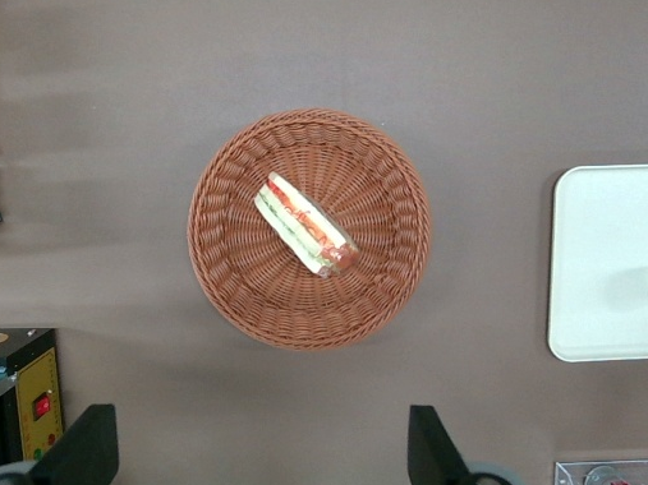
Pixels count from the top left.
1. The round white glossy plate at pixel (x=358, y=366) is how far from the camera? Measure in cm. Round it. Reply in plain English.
I don't see a round white glossy plate.
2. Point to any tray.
(x=607, y=235)
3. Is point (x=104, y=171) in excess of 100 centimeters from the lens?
No
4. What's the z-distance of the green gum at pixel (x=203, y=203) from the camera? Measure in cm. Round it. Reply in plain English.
I can't tell, because I don't see any green gum.
